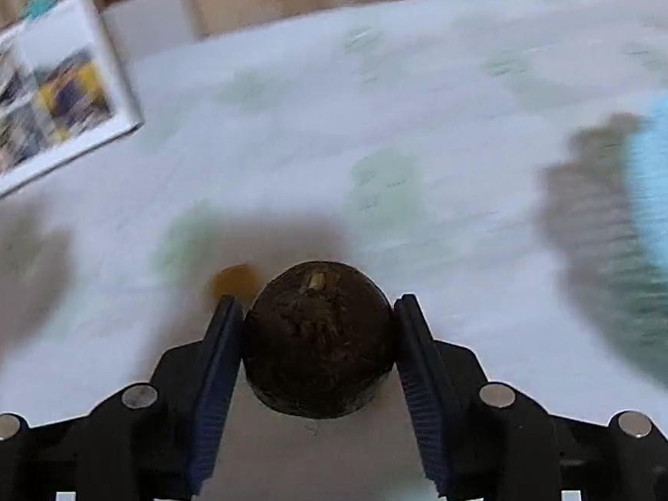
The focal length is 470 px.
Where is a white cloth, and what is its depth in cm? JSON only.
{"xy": [431, 144], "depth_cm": 29.3}
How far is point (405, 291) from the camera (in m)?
0.21
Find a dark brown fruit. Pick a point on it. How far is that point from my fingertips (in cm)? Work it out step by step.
Where the fingertips would meet: at (317, 320), depth ≈ 12.9 cm
Dark brown fruit: at (317, 353), depth ≈ 10.3 cm
Forward = object depth - fingertip depth = 10.3 - 12.9 = -2.6 cm
Right of the fingertips ≈ 0.0 cm
Down from the fingertips ≈ 0.1 cm
Straight-line distance = sqrt(forward^2 + right^2 + down^2) = sqrt((-2.6)^2 + 0.0^2 + 0.1^2) = 2.6 cm
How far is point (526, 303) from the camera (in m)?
0.19
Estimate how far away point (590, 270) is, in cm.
19.3
